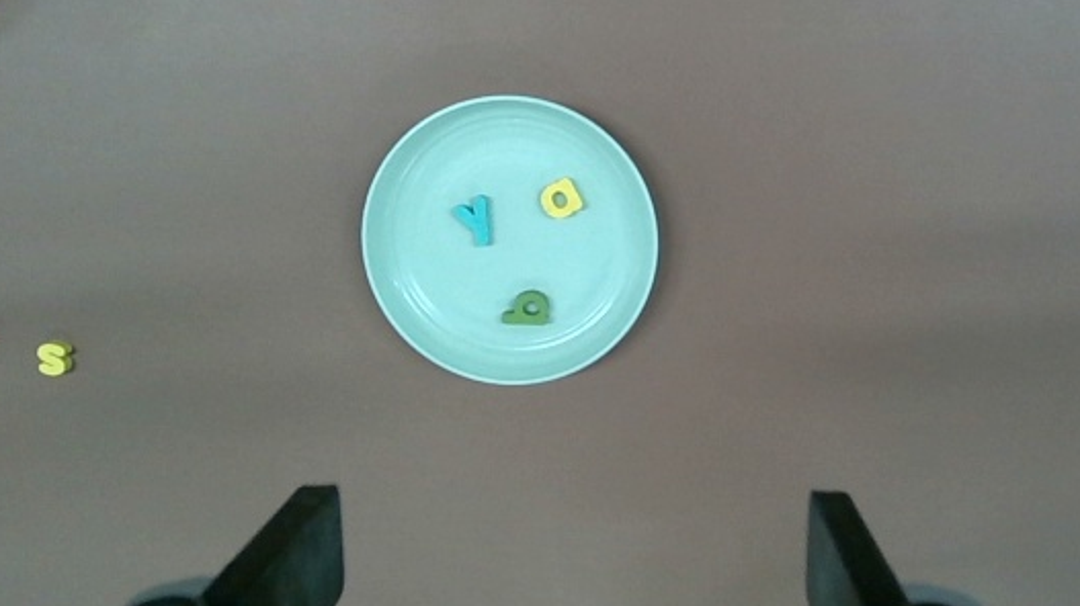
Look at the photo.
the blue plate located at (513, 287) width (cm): 20
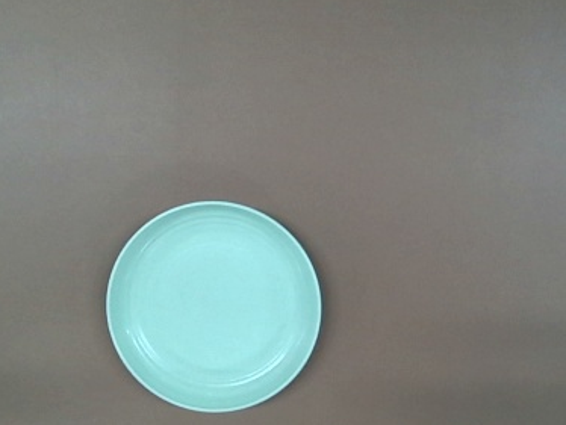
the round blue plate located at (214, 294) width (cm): 20
